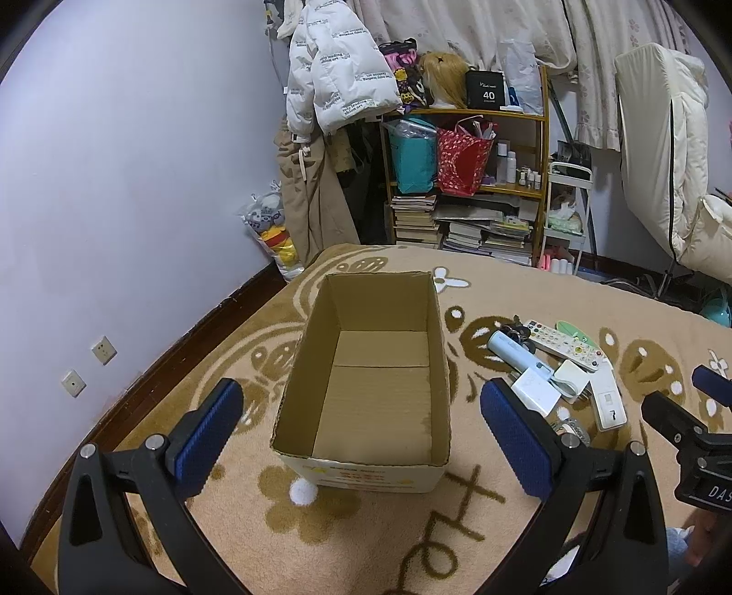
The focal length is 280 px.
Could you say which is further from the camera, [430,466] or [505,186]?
[505,186]

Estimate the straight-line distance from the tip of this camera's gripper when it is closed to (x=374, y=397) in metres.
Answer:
0.237

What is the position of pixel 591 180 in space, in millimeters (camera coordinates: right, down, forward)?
(880, -454, 742)

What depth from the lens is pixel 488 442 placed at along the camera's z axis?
0.279 metres

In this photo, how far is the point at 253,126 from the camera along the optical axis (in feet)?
3.694

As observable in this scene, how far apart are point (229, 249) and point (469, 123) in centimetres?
116.2

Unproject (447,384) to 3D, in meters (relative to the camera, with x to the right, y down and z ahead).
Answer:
(0.078, 0.078, 0.241)

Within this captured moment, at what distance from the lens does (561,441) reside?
61mm

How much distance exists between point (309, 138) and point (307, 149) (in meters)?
0.049

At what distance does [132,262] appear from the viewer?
81.6 centimetres

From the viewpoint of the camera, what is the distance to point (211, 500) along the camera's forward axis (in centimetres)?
24.4

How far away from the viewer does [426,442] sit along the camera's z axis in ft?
0.954

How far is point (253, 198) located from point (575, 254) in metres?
1.664

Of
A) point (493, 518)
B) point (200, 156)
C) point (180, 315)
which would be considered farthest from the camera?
point (180, 315)

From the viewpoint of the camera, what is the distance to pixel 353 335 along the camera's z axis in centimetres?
43.8

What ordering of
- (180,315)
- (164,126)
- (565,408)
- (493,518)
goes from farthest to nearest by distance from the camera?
(180,315)
(164,126)
(565,408)
(493,518)

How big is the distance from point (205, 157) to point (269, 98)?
49.8 centimetres

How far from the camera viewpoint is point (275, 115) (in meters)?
1.206

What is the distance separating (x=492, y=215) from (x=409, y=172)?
40.9 cm

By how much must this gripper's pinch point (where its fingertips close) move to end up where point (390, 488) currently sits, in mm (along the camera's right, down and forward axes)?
(28, 153, 104)

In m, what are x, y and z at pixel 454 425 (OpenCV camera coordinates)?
(0.113, 0.154, 0.307)

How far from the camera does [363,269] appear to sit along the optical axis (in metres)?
0.630

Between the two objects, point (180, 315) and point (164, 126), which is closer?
point (164, 126)

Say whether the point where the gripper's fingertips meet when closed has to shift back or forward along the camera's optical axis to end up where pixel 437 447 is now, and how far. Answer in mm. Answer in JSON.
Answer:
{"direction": "forward", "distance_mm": 112}

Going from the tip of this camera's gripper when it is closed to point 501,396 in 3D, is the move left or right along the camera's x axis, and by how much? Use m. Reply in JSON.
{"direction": "right", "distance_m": 0.052}

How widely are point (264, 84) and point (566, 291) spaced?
155.4cm

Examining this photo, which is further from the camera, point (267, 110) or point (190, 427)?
point (267, 110)
